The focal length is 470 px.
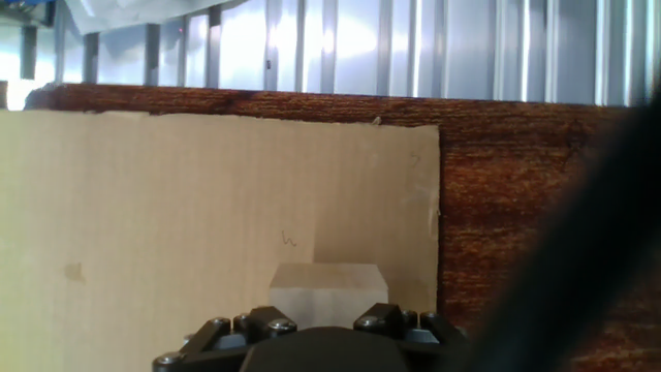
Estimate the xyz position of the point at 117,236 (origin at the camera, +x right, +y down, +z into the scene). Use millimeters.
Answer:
(-140, 35, 303)

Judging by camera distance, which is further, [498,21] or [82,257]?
[498,21]

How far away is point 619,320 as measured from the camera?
1.115 ft

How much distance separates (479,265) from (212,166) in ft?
0.649

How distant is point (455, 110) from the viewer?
332 millimetres

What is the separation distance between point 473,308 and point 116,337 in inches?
9.49

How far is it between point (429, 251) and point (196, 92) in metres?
0.192

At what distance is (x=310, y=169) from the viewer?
0.315m

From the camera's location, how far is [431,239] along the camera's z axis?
321 mm

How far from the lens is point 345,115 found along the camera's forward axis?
32.4 centimetres

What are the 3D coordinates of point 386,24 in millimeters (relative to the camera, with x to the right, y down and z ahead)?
(38, -112, 331)

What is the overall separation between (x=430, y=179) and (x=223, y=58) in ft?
0.540

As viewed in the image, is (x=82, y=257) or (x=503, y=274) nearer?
(x=82, y=257)

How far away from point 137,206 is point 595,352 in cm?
33.6

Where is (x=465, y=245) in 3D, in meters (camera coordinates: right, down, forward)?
(0.093, 0.045, 0.331)

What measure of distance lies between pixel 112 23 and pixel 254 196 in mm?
144

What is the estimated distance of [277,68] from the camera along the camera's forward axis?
1.061 feet

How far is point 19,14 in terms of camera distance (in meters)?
0.300

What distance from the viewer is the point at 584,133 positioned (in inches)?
13.38

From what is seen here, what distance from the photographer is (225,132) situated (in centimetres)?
31.2

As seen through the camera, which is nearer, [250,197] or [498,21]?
[250,197]
